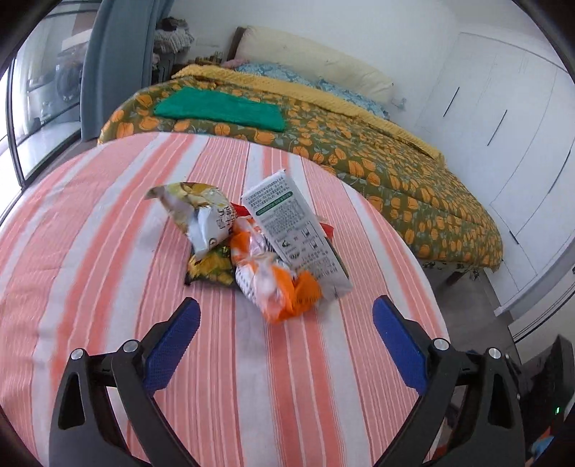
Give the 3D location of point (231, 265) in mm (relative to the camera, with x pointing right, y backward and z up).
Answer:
(-50, -193, -22)

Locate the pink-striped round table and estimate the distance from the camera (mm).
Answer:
(108, 287), 145 mm

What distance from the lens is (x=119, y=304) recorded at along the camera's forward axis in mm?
141

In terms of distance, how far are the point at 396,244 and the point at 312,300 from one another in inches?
9.78

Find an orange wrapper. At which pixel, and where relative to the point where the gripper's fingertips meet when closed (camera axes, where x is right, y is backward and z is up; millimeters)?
(277,284), offset (-6, -15, 6)

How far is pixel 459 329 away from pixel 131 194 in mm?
1445

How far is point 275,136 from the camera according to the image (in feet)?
1.509

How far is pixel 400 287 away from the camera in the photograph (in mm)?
267

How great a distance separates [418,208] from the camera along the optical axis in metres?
0.564

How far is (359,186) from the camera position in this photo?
499 millimetres

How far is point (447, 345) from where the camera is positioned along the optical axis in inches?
2.41

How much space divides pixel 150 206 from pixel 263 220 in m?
0.161

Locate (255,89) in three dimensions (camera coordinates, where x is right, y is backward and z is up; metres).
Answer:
(-0.147, -0.838, 0.703)

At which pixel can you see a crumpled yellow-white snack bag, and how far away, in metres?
(198, 212), 0.178 metres

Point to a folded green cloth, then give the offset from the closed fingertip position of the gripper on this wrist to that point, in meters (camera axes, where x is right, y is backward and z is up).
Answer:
(219, 110), offset (-0.172, -0.344, 0.370)

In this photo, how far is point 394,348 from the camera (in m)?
0.082

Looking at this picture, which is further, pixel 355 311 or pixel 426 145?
pixel 426 145

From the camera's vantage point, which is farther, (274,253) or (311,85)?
(311,85)

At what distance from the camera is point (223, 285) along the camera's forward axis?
0.192 m

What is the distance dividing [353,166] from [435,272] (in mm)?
1045

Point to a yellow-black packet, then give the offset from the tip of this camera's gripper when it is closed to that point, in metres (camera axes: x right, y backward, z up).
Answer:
(210,268), offset (-0.066, -0.051, 0.011)

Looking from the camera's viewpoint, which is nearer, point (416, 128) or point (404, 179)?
point (404, 179)
